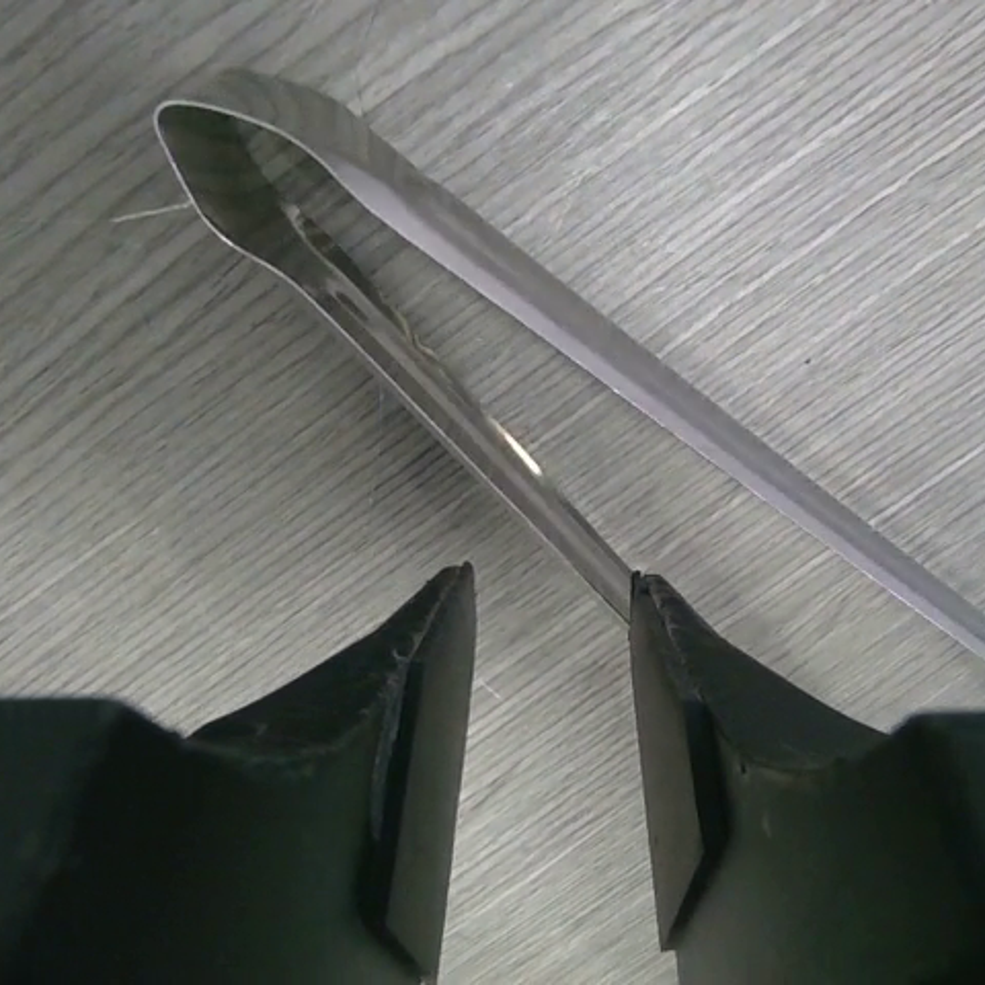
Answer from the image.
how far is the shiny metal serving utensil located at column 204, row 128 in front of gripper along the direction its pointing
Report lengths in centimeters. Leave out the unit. 3.6
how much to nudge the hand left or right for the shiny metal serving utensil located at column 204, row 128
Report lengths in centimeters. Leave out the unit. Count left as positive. 5.1
